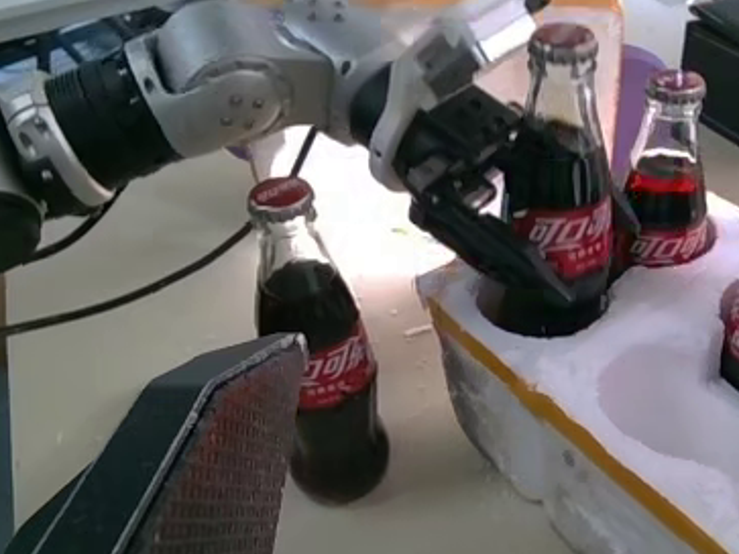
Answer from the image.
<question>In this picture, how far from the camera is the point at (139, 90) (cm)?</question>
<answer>37 centimeters</answer>
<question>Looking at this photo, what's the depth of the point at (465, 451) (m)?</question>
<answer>0.44 meters</answer>
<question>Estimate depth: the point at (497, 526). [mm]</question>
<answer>400 millimeters</answer>
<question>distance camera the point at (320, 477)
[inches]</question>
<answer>16 inches</answer>
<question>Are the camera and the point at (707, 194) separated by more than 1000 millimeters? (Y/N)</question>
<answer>N</answer>
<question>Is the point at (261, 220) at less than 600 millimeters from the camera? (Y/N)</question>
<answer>Y</answer>
